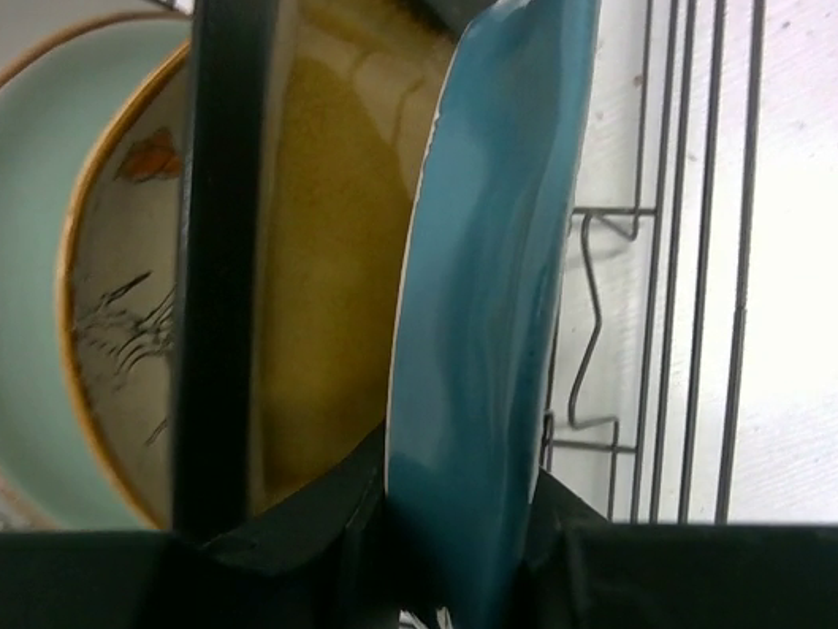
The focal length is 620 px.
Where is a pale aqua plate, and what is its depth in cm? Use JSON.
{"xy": [26, 146], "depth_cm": 16.7}
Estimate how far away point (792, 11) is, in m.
0.283
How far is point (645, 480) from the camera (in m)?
0.299
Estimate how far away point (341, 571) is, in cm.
8.0
